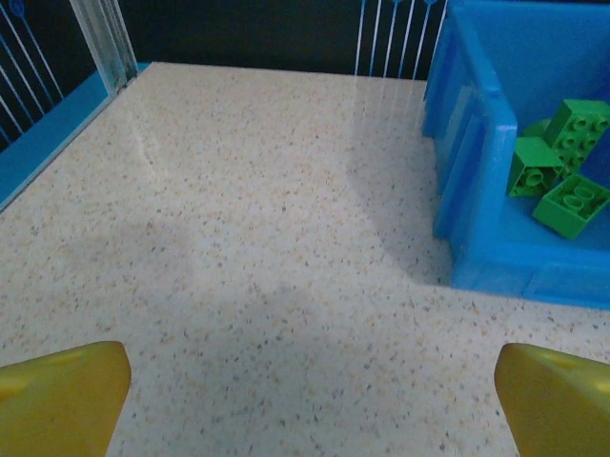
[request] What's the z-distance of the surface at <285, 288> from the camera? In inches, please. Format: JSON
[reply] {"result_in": 9.6}
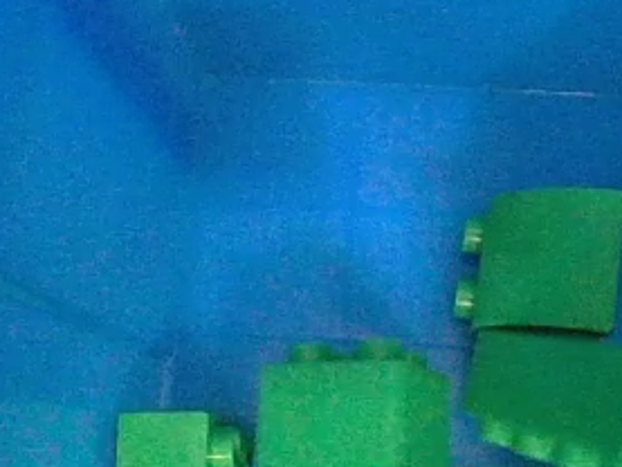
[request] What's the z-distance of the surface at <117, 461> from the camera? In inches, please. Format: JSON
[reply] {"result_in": 7.2}
